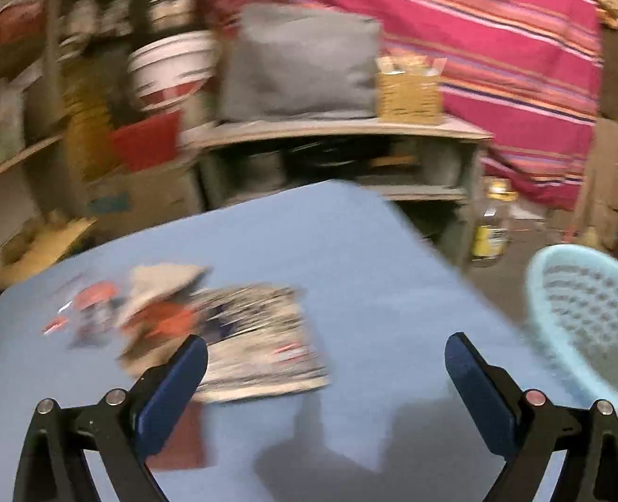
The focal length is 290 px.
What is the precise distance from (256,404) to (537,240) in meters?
1.525

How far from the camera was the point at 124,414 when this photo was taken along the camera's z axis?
0.057 metres

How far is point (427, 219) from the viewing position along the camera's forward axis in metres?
1.021

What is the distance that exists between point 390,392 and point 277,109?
78.5 cm

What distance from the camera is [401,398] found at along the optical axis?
0.178 m

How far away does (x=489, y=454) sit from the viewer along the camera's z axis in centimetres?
12.6

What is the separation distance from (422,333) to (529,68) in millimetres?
1247

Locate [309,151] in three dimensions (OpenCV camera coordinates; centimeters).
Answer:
(0.0, -29.1, 81.2)

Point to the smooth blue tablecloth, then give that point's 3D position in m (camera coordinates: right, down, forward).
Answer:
(372,262), at (0.068, 0.013, 0.307)

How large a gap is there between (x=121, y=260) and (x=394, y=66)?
0.755m

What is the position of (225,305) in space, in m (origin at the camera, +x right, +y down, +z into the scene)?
(-0.072, 0.046, 0.238)

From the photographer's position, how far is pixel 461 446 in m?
0.138

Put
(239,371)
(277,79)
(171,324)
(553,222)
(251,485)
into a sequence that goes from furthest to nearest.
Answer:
1. (553,222)
2. (277,79)
3. (171,324)
4. (239,371)
5. (251,485)

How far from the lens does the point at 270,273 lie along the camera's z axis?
0.310 meters

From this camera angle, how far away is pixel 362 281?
28.5 centimetres

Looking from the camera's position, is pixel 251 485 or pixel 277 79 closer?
pixel 251 485

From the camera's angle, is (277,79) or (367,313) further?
(277,79)

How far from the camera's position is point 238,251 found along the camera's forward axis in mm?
349
